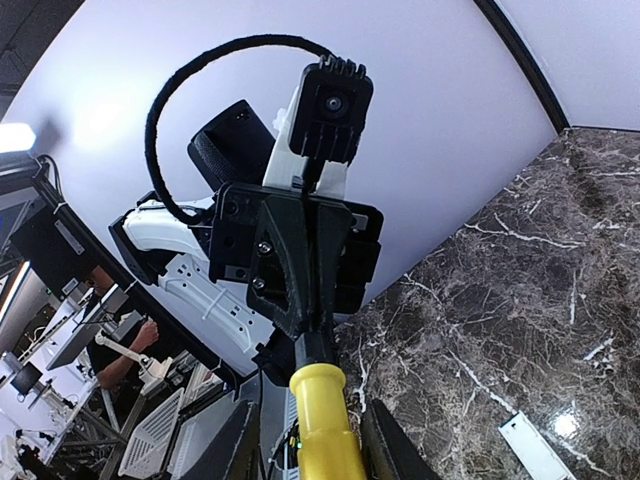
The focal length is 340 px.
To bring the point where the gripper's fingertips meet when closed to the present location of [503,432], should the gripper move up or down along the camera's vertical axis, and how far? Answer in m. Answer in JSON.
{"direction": "down", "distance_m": 0.135}

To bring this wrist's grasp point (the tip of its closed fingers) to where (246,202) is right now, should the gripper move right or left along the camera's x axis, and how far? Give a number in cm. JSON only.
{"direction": "left", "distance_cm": 3.6}

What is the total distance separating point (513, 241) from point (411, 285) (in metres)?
0.21

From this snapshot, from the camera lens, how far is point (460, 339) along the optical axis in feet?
1.43

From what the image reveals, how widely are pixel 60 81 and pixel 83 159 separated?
198mm

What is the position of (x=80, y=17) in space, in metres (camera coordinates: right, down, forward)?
(-0.514, -0.500, 0.533)

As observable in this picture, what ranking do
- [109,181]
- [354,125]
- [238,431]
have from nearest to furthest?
[238,431], [354,125], [109,181]

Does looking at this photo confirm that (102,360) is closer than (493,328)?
No

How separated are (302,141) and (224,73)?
20.68 inches

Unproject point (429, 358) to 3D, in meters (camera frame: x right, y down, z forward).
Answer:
(0.170, 0.168, 0.451)

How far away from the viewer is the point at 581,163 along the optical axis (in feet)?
1.58

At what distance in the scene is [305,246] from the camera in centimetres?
15.7

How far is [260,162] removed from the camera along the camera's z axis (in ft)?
0.83

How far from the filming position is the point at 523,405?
287 mm

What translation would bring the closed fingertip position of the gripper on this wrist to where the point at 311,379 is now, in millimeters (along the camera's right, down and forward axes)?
(0, -8, 8)

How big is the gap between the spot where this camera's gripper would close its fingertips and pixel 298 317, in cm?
4.4

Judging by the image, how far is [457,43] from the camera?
59.9cm

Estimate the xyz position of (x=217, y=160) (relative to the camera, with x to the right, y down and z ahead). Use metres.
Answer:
(-0.072, -0.062, 0.254)

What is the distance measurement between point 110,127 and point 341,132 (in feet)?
2.12

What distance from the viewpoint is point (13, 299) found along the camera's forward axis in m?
3.47

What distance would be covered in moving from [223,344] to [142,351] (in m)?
0.73

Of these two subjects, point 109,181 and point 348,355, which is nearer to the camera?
point 348,355

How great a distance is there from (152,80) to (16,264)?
4.96 metres

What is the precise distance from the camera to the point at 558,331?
12.55 inches

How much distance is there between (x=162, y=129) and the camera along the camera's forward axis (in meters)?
0.62

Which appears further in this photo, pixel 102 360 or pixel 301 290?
pixel 102 360

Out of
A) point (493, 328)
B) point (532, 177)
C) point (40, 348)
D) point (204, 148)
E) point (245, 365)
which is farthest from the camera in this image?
point (40, 348)
